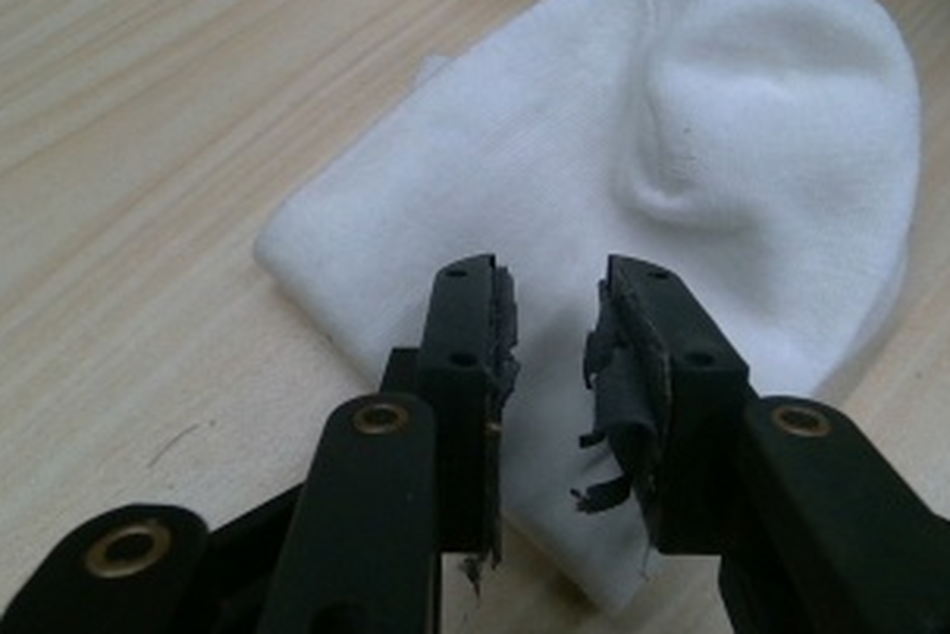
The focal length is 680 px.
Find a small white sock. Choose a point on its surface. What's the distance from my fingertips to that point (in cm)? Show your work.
Where the fingertips would meet: at (553, 328), depth ~ 11.4 cm
Small white sock: at (672, 127), depth ~ 9.7 cm
Forward = object depth - fingertip depth = 9.7 - 11.4 = -1.7 cm
Right of the fingertips ~ 1.6 cm
Down from the fingertips ~ -3.0 cm
Straight-line distance = sqrt(forward**2 + right**2 + down**2) = sqrt((-1.7)**2 + 1.6**2 + (-3.0)**2) = 3.8 cm
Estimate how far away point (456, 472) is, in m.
0.069
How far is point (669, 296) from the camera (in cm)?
8.1
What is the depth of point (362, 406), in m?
0.068
